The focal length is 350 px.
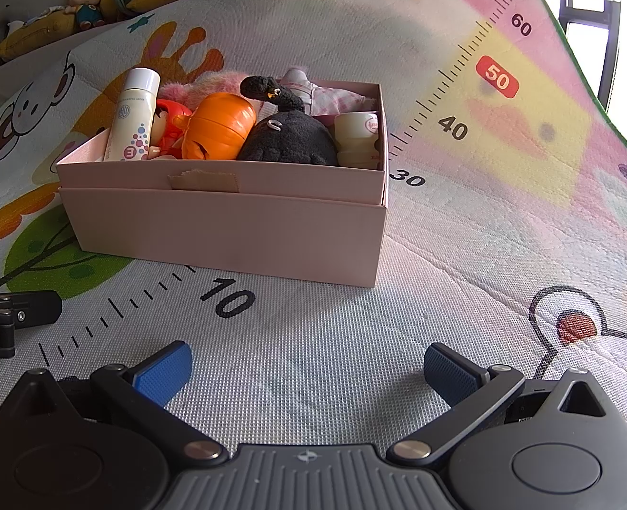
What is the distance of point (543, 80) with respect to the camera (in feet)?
1.04

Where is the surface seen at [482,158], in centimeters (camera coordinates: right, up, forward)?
(16.0, 9.2, 30.0)

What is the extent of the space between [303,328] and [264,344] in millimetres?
20

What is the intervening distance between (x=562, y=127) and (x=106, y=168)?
425 millimetres

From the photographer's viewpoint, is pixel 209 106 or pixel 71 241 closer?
pixel 209 106

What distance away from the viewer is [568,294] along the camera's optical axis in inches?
7.24

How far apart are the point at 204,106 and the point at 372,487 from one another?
0.20 meters

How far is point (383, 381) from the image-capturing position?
0.14 metres

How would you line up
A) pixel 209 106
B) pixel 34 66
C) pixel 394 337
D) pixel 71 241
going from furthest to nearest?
pixel 34 66 > pixel 71 241 > pixel 209 106 > pixel 394 337

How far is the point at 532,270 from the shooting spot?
0.659 feet

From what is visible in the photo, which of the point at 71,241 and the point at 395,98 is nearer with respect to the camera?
the point at 71,241

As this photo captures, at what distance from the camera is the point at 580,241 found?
227 millimetres

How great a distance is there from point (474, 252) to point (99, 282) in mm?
235

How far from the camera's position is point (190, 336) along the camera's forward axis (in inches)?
6.24

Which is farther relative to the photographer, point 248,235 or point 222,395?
point 248,235

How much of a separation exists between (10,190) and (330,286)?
1.293 feet

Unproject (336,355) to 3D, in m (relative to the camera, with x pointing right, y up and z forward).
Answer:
(0.010, -0.044, 0.152)

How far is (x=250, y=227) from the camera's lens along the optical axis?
0.17 m

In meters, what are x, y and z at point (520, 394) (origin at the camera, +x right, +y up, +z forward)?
(0.054, -0.036, 0.076)

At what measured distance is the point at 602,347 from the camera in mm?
148

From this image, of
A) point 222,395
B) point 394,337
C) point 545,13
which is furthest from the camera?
point 545,13

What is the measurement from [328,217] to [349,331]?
5.4cm

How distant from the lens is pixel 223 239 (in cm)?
18.1
